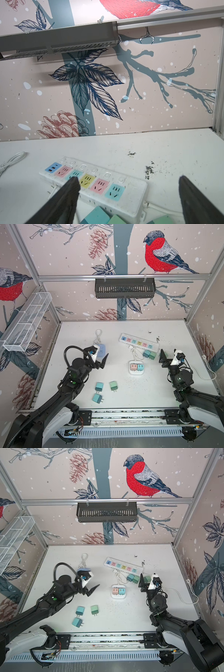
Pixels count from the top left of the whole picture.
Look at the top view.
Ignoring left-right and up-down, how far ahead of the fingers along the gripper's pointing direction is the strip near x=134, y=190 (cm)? 10.8 cm forward.
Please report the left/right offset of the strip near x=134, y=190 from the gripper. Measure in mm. Maybe 15 mm to the right.
